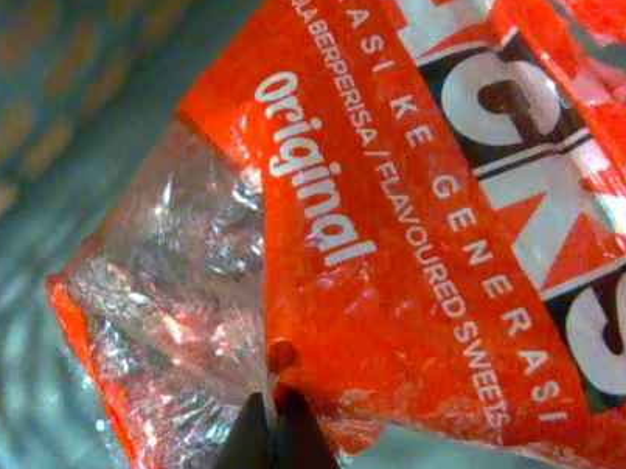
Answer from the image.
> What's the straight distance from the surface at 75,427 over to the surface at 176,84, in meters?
Roughly 0.160 m in a straight line.
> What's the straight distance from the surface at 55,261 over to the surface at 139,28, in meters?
Roughly 0.108 m in a straight line.
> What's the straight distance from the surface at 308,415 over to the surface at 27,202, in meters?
Roughly 0.179 m in a straight line.
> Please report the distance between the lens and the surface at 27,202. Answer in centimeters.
About 20.6 cm from the camera.
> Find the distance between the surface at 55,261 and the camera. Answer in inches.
8.6 in from the camera.
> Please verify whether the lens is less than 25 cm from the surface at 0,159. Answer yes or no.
Yes.
